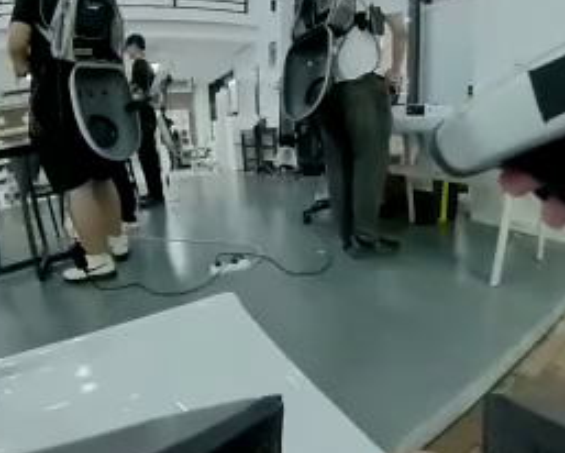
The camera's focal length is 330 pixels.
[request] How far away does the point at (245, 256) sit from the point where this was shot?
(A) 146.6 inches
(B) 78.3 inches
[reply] B
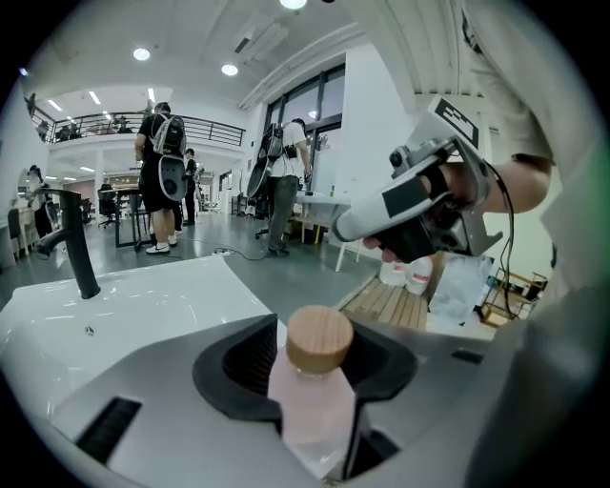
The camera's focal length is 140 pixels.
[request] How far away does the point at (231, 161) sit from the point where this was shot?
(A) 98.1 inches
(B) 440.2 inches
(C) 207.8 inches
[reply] C
